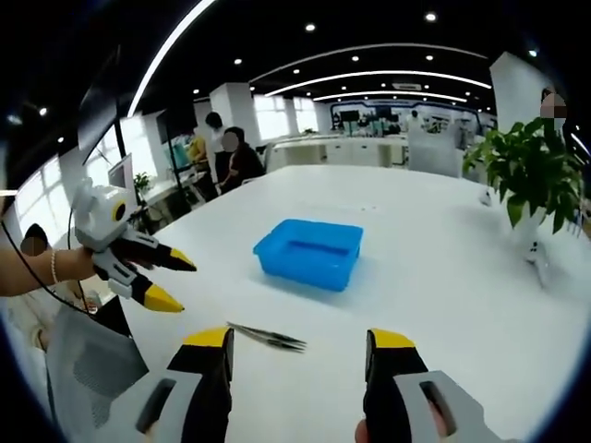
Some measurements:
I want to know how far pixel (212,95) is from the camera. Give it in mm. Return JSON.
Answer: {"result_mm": 3119}
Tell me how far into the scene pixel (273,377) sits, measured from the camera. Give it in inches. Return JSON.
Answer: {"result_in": 7.2}
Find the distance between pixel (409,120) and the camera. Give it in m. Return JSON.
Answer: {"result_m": 3.580}
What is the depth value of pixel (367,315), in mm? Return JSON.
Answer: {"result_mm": 242}
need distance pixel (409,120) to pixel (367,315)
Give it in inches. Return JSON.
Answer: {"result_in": 202.6}
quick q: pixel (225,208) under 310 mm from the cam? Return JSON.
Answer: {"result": false}
